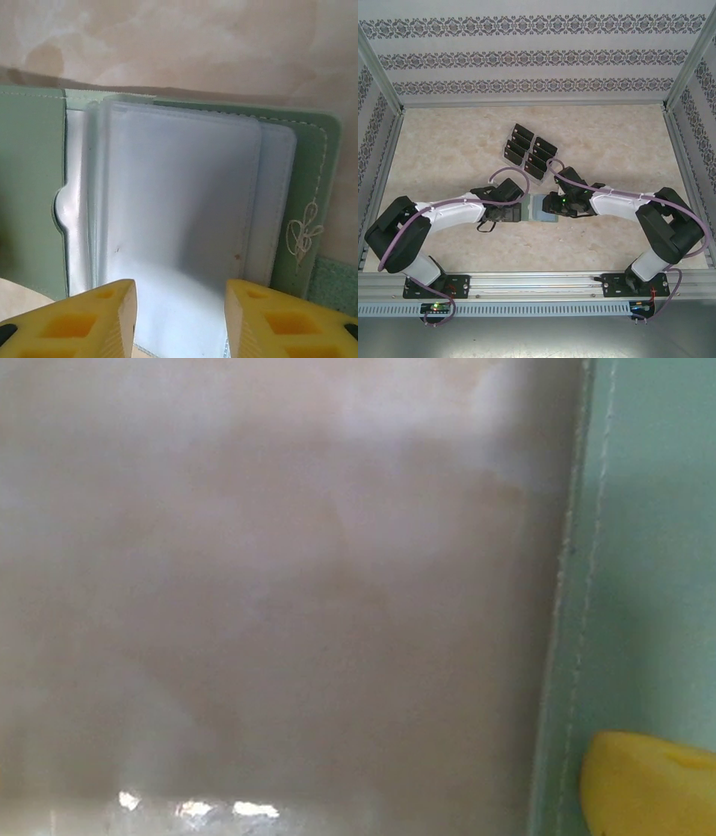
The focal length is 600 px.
- the green cover at column 677, row 550 left or right of hand: Right.
- remaining end effector advance to the green cover at column 677, row 550: 13 mm.
